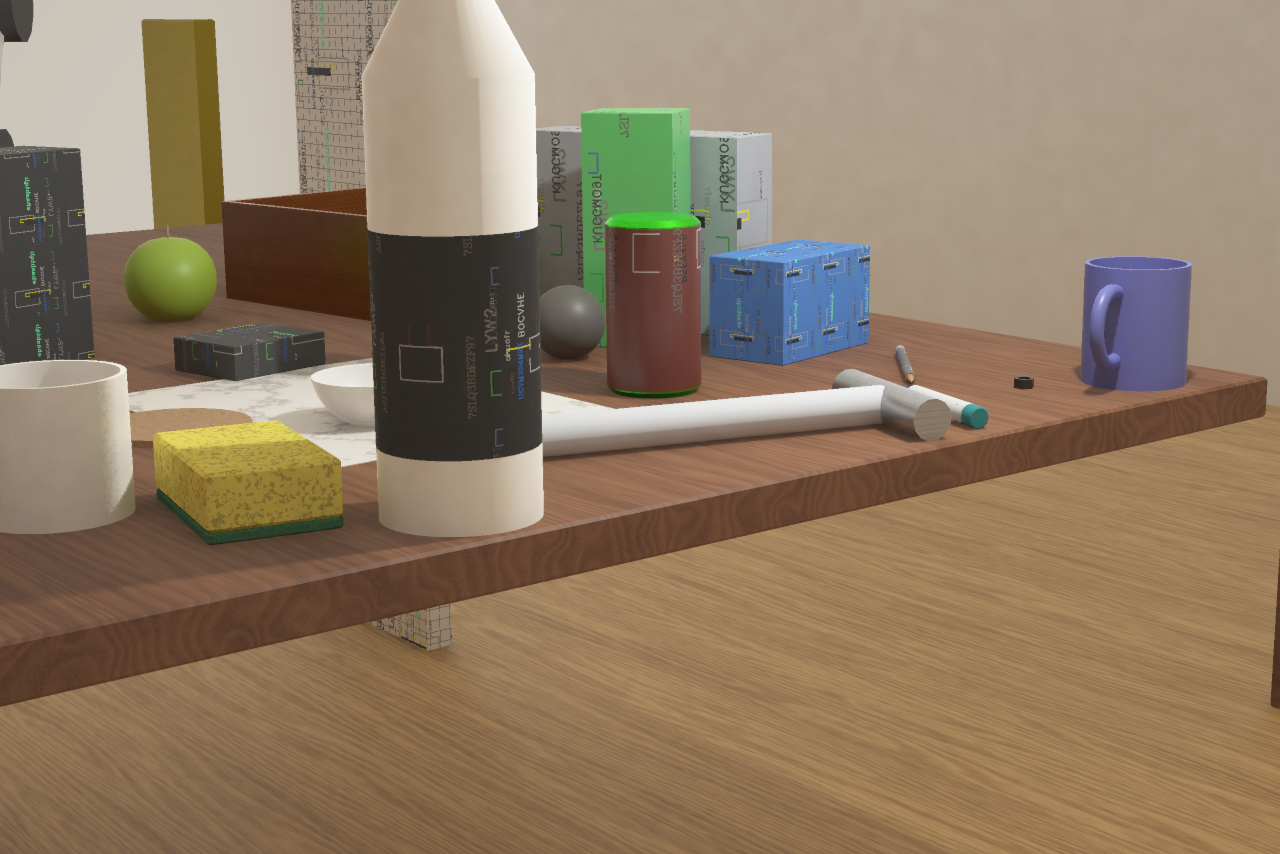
(1) What's the camera depth reading for the mug at x=1135, y=323? [cm]
Solution: 137 cm
(2) Tell which is farther away: the sponge at x=248, y=481 or the ball at x=570, y=322.
Solution: the ball
(3) In this picture, how far from the camera is the hammer at x=749, y=417? [cm]
Solution: 123 cm
